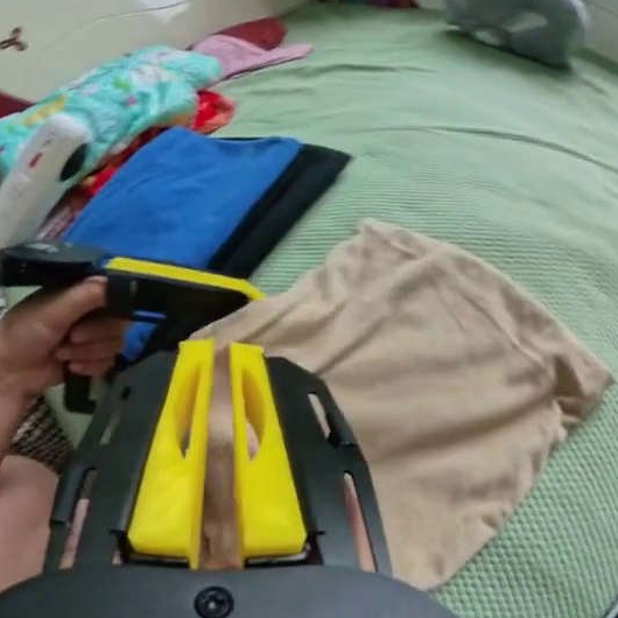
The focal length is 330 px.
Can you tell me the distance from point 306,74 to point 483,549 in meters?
0.978

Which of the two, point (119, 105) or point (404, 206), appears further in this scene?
point (119, 105)

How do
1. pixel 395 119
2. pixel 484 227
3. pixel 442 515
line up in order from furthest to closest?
pixel 395 119 → pixel 484 227 → pixel 442 515

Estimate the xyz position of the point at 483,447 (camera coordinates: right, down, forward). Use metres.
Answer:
(0.154, 0.109, 0.247)

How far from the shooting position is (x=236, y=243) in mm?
372

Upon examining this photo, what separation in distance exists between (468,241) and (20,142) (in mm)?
788

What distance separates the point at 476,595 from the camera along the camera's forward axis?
180 millimetres

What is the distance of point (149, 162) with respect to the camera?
431 mm

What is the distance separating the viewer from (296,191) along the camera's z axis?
41.9cm

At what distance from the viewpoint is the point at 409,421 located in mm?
255

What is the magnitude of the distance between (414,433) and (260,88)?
2.875 ft

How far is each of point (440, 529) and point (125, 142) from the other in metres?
0.810

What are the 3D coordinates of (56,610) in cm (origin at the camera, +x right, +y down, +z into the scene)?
(-3.8, 4.9, 2.6)

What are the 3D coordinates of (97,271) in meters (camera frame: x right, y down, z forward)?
(-0.131, -0.028, 0.176)

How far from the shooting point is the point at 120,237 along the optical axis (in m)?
0.378

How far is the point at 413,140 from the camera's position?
48.3 cm

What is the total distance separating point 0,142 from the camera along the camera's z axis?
1.425ft

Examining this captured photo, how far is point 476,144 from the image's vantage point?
0.459m

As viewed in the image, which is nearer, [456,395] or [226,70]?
[456,395]

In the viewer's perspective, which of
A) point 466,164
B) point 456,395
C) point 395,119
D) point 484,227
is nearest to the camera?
point 456,395

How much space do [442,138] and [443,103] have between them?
0.145 meters

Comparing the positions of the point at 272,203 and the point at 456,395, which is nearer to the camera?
the point at 456,395

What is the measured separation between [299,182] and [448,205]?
0.192 meters
